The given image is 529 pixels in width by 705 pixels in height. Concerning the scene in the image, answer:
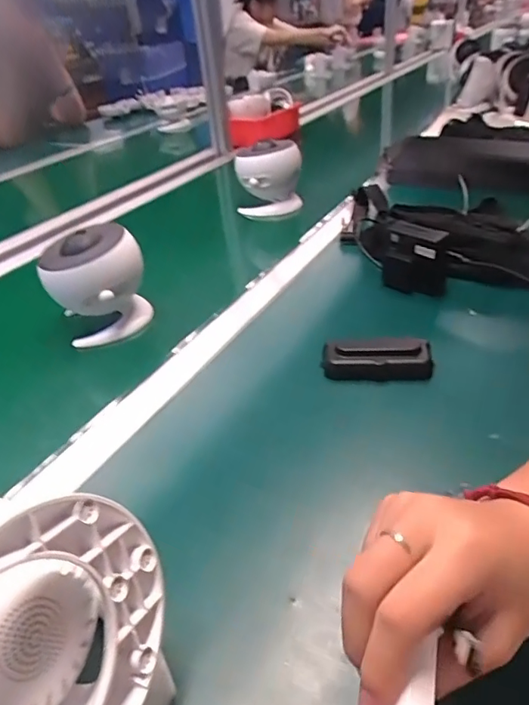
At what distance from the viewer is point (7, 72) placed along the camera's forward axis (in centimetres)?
150.5

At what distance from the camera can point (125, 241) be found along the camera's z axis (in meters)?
0.589

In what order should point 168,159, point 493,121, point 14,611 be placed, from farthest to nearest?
1. point 168,159
2. point 493,121
3. point 14,611

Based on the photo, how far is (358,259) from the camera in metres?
0.733

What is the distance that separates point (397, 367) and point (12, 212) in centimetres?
171.3

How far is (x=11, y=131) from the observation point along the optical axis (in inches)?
64.36

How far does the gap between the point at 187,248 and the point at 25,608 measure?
1416mm

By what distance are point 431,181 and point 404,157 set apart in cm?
10.2

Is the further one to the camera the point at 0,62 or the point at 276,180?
the point at 0,62

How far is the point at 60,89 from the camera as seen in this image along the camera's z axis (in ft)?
5.425

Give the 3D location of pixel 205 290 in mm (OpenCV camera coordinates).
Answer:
(-201, -209, 1721)

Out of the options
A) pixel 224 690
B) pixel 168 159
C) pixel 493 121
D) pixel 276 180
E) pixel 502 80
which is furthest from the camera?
pixel 168 159

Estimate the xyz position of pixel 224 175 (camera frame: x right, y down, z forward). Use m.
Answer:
(-0.104, -0.467, 1.338)

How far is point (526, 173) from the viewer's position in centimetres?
84.4

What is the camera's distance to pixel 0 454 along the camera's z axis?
2.581 ft

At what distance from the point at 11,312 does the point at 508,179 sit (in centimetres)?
81.0

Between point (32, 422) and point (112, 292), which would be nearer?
point (112, 292)

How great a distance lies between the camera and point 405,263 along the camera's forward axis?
0.615m

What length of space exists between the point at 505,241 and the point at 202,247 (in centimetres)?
108.8

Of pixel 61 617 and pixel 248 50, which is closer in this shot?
pixel 61 617

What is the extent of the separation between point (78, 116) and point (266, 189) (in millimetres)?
1260

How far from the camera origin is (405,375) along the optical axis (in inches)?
19.57

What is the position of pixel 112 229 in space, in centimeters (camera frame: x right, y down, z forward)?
(-17.8, -14.5, 59.8)
